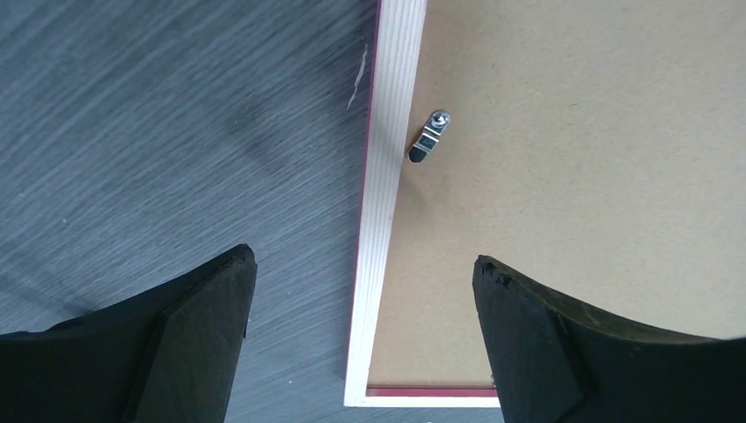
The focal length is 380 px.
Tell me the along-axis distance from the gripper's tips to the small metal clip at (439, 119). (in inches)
1.8
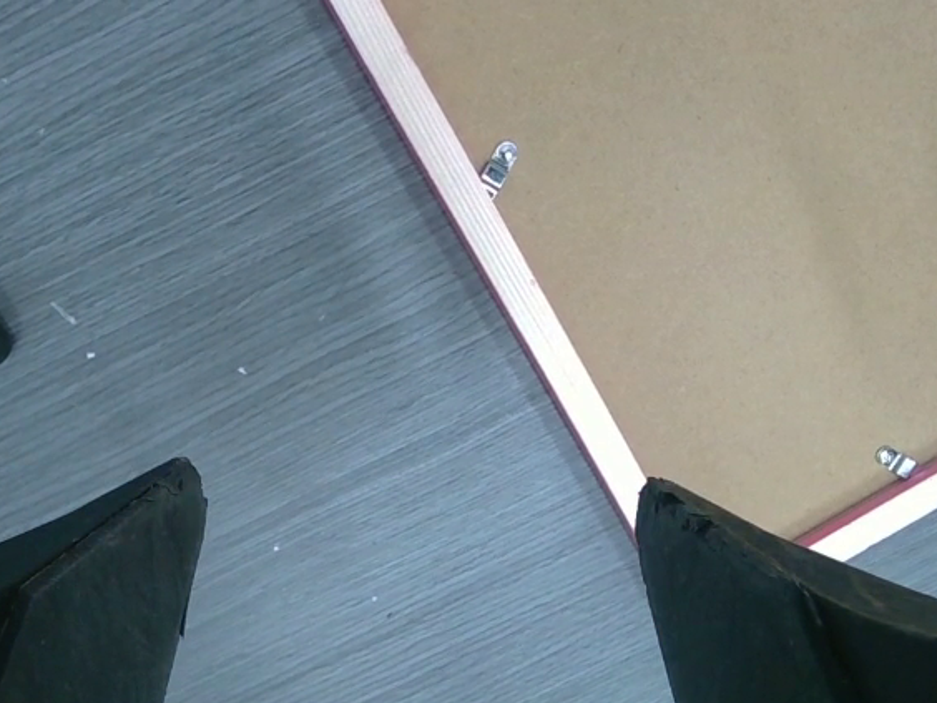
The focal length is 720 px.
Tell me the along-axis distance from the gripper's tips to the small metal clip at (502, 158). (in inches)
5.8
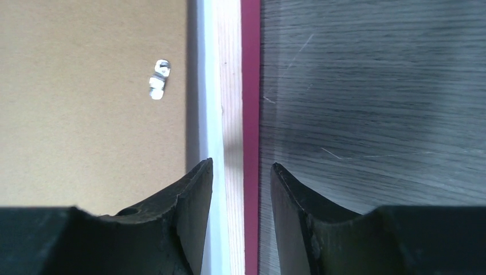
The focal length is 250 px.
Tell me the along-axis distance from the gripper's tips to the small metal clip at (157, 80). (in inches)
2.5
